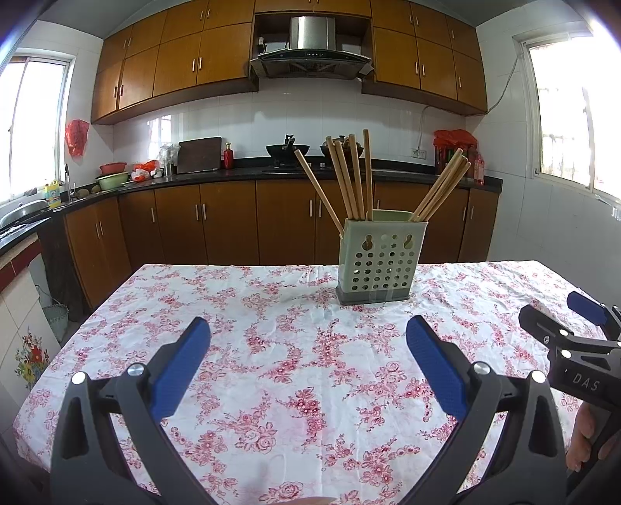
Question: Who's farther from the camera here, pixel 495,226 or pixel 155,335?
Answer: pixel 495,226

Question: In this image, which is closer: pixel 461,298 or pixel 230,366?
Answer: pixel 230,366

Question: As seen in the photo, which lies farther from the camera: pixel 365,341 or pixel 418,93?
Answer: pixel 418,93

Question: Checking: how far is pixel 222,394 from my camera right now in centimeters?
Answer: about 21 centimetres

